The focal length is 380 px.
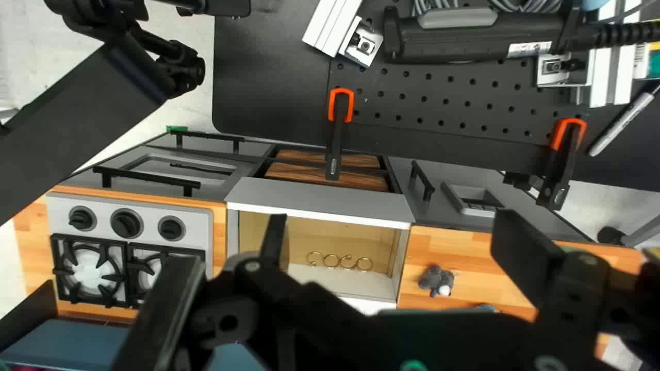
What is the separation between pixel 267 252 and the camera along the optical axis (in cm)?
12.4

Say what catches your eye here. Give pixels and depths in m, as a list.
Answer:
- white rectangular sink [319, 202]: 0.730 m
- wooden counter [448, 251]: 0.652 m
- dark grey plush toy [431, 277]: 0.628 m

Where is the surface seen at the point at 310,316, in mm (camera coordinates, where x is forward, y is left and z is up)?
(85, 4, -29)

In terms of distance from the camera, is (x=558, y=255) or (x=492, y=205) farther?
(x=492, y=205)

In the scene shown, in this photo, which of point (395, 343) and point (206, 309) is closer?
point (395, 343)

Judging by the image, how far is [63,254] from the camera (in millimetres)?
687

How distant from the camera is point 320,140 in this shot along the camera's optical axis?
18.63 inches

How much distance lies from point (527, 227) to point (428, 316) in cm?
6.7

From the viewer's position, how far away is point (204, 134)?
3.686 ft

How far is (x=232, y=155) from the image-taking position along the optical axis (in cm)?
104.6

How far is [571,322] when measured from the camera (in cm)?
8.4

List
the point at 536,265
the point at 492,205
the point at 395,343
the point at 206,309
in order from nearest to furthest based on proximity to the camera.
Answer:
the point at 395,343
the point at 206,309
the point at 536,265
the point at 492,205

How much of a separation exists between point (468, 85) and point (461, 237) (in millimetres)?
302

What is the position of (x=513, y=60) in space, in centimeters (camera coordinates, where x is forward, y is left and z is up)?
(41.6, -20.1, 13.9)

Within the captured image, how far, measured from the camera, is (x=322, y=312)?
87mm

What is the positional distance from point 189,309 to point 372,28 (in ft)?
1.255

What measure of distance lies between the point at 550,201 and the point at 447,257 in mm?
255

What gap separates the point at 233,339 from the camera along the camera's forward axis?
0.115m
